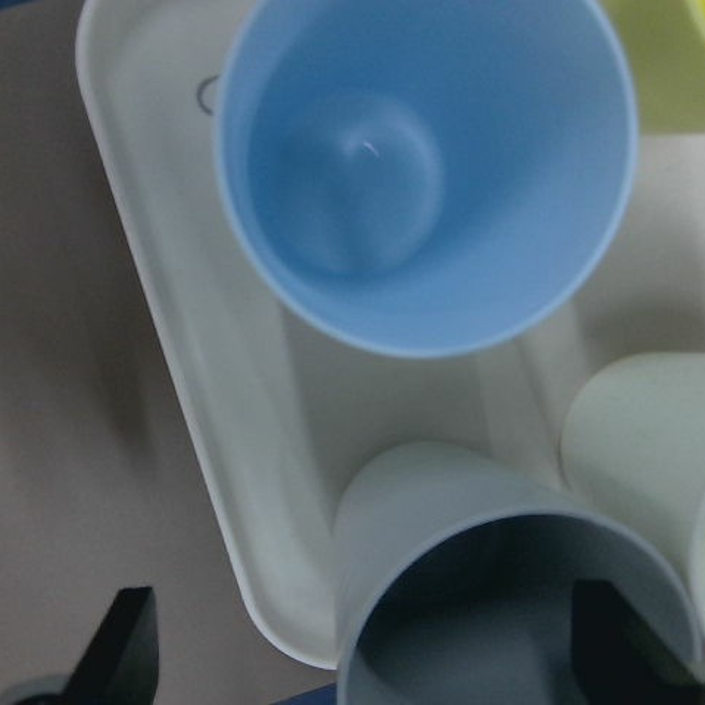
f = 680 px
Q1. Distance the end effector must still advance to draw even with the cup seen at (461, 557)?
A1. 5.3 centimeters along the approach axis.

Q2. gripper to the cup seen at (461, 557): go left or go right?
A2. I'd say right.

